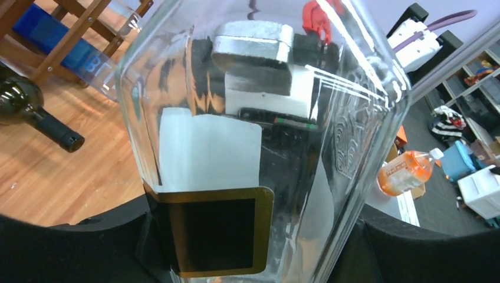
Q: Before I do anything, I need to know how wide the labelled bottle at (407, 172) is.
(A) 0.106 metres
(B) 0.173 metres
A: A
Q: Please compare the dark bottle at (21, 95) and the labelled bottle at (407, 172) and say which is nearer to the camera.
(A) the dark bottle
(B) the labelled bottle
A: A
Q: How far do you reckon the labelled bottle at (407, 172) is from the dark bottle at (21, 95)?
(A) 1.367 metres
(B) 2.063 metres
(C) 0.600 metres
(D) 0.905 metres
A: D
